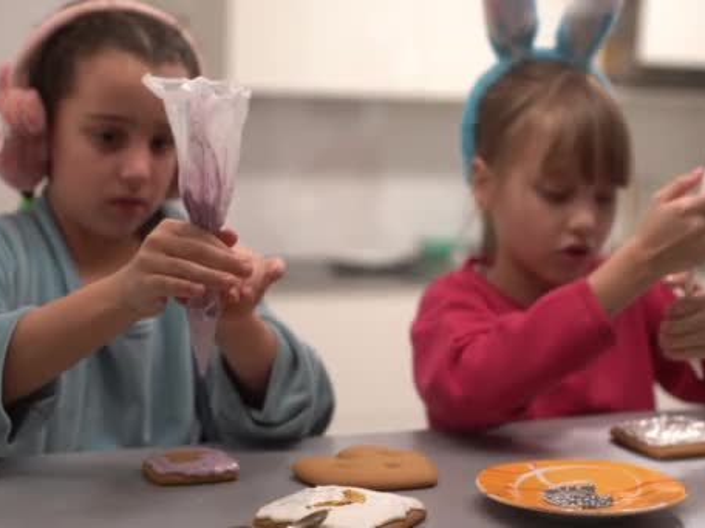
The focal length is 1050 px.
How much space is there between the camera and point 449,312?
4.02 feet

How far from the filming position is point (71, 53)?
1.19 metres

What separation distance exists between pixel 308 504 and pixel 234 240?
225 mm

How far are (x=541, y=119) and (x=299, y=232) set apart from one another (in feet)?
5.50

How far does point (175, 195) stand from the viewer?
4.03 ft

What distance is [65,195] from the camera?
3.84ft

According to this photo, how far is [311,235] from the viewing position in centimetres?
296

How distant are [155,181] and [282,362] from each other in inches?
9.6

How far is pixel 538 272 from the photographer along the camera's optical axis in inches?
52.8

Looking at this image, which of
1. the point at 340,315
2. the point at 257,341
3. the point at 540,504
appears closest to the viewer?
the point at 540,504

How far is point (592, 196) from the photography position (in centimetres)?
131

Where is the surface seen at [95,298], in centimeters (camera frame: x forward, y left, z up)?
(89, 22, -3)

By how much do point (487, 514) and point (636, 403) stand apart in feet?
2.00

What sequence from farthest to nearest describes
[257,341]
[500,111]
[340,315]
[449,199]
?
[449,199]
[340,315]
[500,111]
[257,341]

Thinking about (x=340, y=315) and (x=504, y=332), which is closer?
(x=504, y=332)

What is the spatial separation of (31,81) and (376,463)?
0.64 metres

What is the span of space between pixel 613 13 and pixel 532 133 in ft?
0.59

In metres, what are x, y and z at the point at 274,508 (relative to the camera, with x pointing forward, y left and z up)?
(0.72, 0.05, -0.17)

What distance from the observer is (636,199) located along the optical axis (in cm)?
313

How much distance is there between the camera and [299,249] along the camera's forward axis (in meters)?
2.95

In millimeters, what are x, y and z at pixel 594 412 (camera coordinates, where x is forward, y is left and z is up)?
(1289, -298, -184)

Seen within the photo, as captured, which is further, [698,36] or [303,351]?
[698,36]
